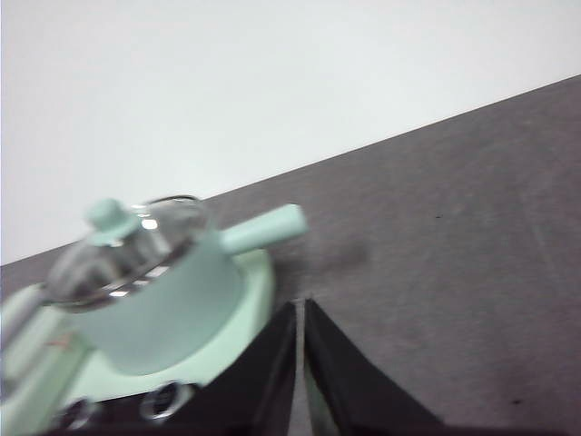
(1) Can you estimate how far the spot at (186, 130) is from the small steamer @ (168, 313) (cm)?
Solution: 49.3 cm
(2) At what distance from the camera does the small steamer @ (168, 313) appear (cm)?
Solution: 33.7 cm
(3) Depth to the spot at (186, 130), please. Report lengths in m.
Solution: 0.757 m
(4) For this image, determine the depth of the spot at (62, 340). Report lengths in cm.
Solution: 39.9 cm
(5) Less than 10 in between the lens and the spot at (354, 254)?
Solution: no
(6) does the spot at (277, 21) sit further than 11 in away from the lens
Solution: yes
